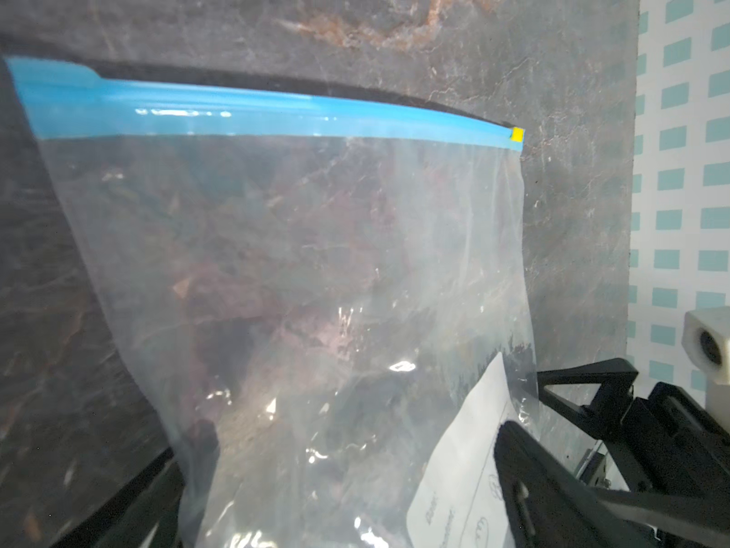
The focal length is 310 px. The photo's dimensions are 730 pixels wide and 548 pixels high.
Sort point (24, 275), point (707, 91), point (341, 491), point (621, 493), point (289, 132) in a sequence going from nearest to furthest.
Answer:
point (24, 275), point (289, 132), point (341, 491), point (621, 493), point (707, 91)

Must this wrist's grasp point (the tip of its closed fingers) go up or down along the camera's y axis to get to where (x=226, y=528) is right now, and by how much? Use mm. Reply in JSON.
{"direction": "down", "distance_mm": 37}

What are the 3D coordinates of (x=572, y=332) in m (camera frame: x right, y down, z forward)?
(0.228, 0.059, 0.347)

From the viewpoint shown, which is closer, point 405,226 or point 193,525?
point 193,525

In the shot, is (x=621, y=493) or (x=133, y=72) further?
(x=621, y=493)

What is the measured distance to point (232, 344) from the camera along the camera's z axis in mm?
108

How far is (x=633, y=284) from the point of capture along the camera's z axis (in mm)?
556

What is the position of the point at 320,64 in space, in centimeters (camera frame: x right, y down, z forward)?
(-1.8, -8.0, 12.3)

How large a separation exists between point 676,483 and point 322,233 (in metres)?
0.269

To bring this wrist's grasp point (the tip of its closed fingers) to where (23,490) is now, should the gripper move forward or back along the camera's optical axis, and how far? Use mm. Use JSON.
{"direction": "back", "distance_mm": 19}

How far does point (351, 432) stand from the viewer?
0.483ft

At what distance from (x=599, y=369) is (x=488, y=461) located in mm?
113

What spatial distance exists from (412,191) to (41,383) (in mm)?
154

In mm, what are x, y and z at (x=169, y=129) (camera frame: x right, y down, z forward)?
(-60, -41, 91)

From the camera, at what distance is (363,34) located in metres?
0.136

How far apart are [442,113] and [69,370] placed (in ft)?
0.624

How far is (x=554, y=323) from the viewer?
30.9 centimetres

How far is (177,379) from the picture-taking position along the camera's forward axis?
97 mm

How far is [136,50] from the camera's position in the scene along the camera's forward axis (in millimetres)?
84

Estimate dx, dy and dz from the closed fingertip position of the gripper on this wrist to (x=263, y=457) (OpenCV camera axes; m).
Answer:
(-0.036, 0.018, 0.023)

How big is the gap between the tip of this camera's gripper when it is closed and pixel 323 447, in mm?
50

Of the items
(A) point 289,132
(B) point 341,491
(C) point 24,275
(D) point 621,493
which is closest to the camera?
(C) point 24,275

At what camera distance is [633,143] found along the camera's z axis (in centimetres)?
49.3

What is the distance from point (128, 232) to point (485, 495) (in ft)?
0.892

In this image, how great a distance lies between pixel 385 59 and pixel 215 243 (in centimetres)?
11.4

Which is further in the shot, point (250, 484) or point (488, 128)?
point (488, 128)

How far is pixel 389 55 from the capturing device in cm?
14.6
